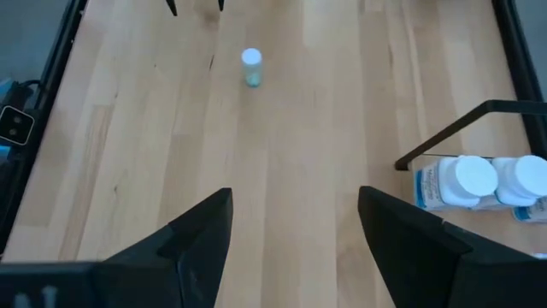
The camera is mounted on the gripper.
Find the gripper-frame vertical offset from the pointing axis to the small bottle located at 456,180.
Down by 6.0 centimetres
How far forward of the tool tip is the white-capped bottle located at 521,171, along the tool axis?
13.9 centimetres
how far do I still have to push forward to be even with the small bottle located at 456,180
13.7 centimetres
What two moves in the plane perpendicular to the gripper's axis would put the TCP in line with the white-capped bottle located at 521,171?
Right by 22.3 centimetres, then down by 5.2 centimetres
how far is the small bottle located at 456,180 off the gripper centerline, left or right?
Right by 16.2 centimetres
